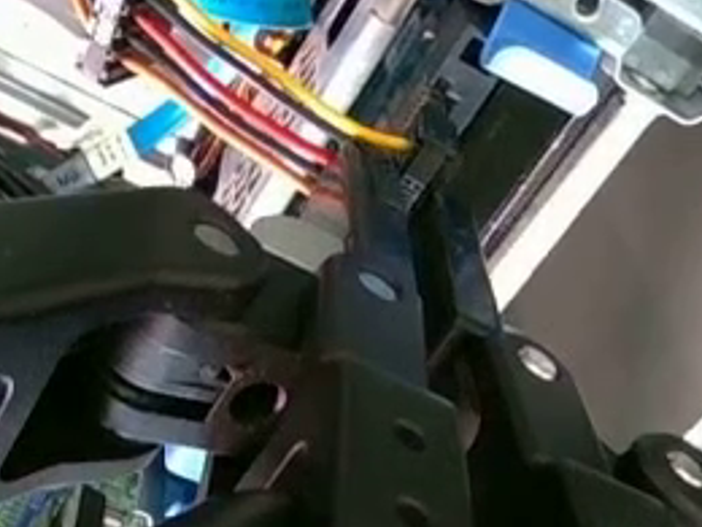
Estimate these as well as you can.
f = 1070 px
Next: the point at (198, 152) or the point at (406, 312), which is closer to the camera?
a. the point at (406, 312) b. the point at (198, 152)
a
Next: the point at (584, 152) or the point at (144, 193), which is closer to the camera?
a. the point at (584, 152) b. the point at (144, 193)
b
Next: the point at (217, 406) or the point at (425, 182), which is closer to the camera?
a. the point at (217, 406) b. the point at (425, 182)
a
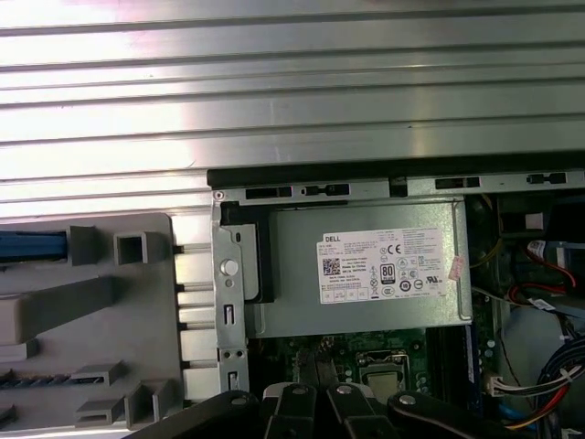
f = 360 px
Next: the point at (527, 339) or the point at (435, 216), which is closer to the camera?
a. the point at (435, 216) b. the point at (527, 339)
a
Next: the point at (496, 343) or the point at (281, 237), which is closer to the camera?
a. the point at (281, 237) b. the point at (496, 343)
a
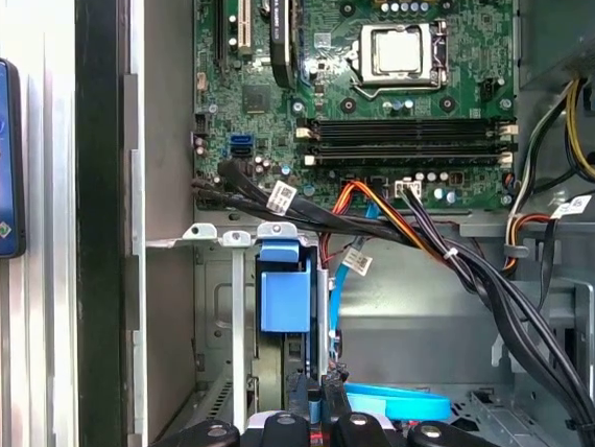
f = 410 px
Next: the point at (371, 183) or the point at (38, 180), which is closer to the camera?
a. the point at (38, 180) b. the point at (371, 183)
b
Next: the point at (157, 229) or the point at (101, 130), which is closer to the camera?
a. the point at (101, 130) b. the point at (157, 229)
a
